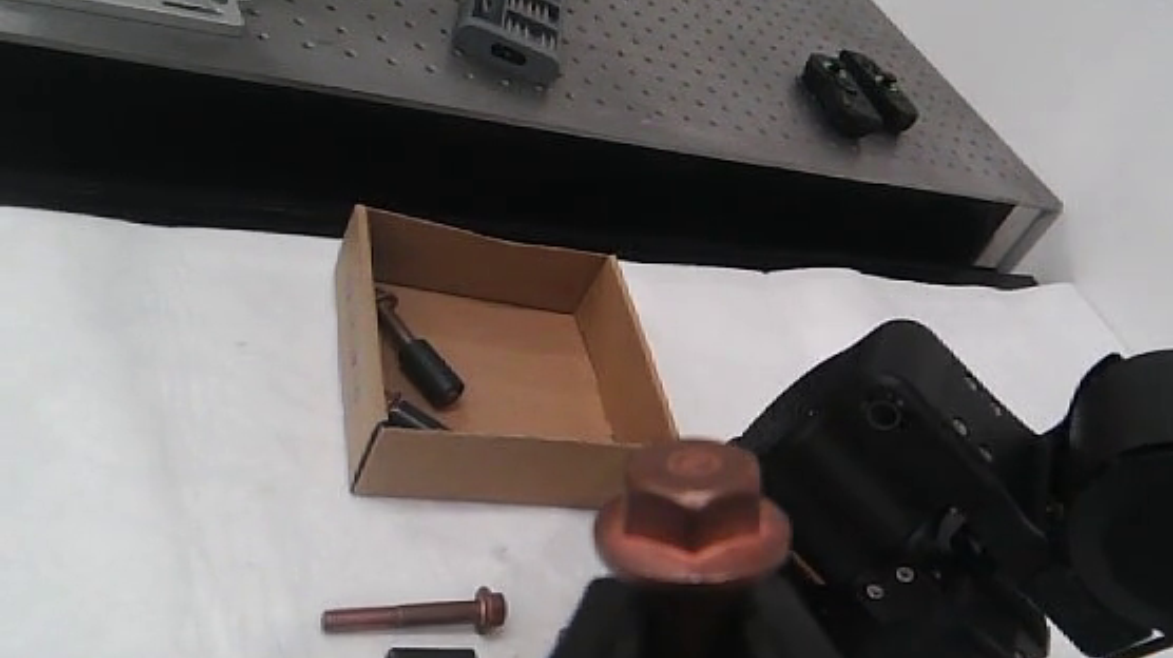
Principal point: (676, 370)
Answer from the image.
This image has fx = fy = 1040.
Express the location of the copper bolt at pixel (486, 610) relative to the camera as a 3D vector in millimeters, with the axes being x right, y down, z forward.
=> (-79, 100, 434)
